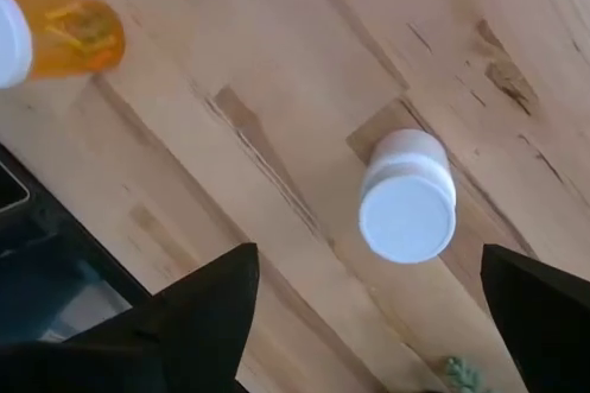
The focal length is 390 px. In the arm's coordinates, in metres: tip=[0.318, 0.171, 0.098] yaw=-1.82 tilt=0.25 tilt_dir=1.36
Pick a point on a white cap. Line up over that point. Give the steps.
White cap: at (407, 210)
Spot straight below the gripper: (391, 208)
Gap right in the image ≈ 0.006 m
Gap up in the image ≈ 0.000 m
Image right, in the arm's axes = (cos(yaw), sin(yaw)) = (cos(-1.82), sin(-1.82)) = (-0.247, -0.969)
Image up, in the arm's axes = (-sin(yaw), cos(yaw)) = (0.969, -0.247)
Move = gap right · image right + gap up · image up = 0.006 · (-0.247, -0.969) + 0.000 · (0.969, -0.247) = (-0.001, -0.006) m
Goal = tip + move = (0.318, 0.171) + (-0.001, -0.006) = (0.317, 0.165) m
Distance to move = √((-0.001)² + (-0.006)²) = 0.006 m
Lined up before the move (within 0.02 m)? 0.006 < 0.02, so yes
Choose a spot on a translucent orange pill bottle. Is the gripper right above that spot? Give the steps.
Translucent orange pill bottle: at (32, 32)
Spot straight below the gripper: (391, 208)
Gap right in the image ≈ -0.150 m
Gap up in the image ≈ 0.060 m
Image right, in the arm's axes = (cos(yaw), sin(yaw)) = (cos(-1.82), sin(-1.82)) = (-0.247, -0.969)
Image up, in the arm's axes = (-sin(yaw), cos(yaw)) = (0.969, -0.247)
Move = gap right · image right + gap up · image up = -0.150 · (-0.247, -0.969) + 0.060 · (0.969, -0.247) = (0.095, 0.131) m
Goal = tip + move = (0.318, 0.171) + (0.095, 0.131) = (0.413, 0.302) m
Distance to move = √(0.095² + 0.131²) = 0.162 m
Lined up (within 0.02 m)? 0.162 ≥ 0.02, so no
